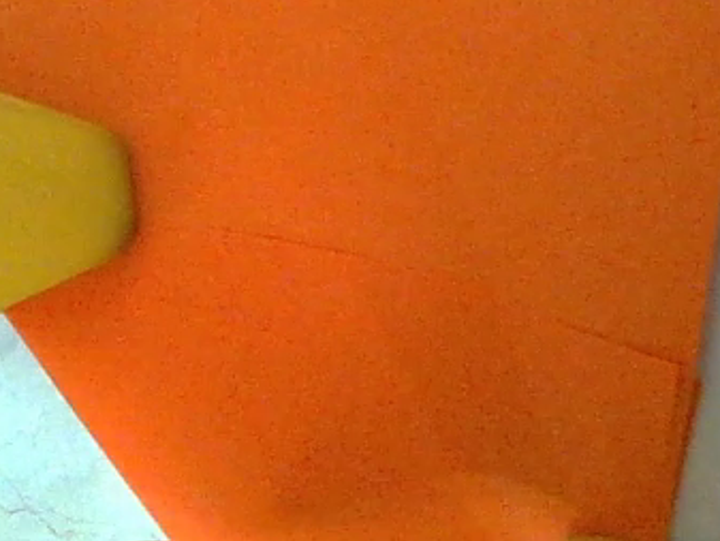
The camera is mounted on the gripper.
### How much distance separates the camera from the spot at pixel (383,99)?
3.6 in.

### The spot at pixel (426,503) — depth?
3.9 in.

### Say how far the spot at pixel (426,503) is from the spot at pixel (592,1).
2.3 in.

